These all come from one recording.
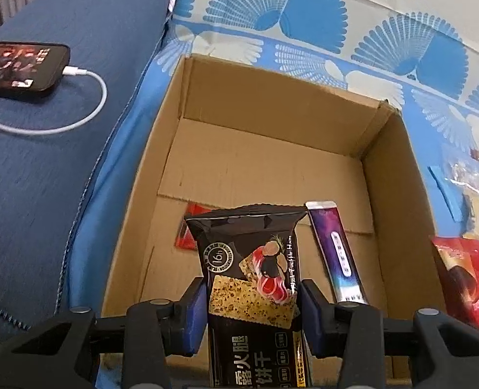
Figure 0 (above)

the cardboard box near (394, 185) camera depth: 412 mm
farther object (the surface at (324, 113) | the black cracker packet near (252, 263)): The surface at (324, 113)
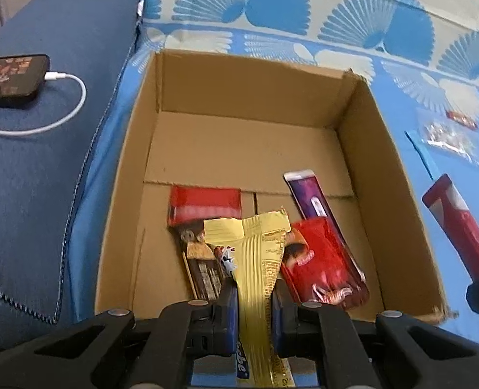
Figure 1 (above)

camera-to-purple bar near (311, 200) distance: 433 mm
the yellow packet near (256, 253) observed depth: 142 mm
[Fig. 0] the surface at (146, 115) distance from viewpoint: 513 mm
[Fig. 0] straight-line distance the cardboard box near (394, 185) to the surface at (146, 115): 352 mm
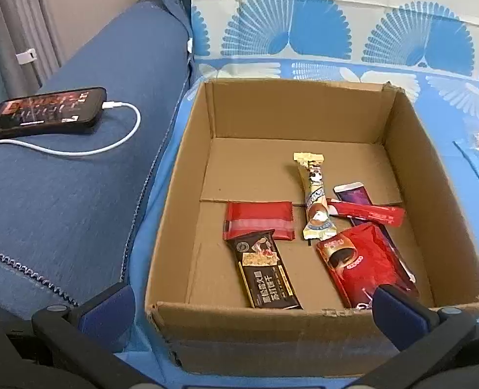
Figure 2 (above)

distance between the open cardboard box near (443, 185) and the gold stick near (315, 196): 151 mm
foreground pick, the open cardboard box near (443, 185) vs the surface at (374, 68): The open cardboard box near (443, 185)
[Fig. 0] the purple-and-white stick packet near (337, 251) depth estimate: 394 mm
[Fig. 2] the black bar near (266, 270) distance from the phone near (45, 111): 312 mm
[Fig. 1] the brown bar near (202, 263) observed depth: 354 mm
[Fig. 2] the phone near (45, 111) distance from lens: 382 mm
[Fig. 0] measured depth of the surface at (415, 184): 370 mm
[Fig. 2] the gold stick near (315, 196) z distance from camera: 428 mm
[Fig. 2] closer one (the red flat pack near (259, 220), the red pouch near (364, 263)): The red pouch
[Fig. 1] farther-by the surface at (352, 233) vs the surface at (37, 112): 105 mm
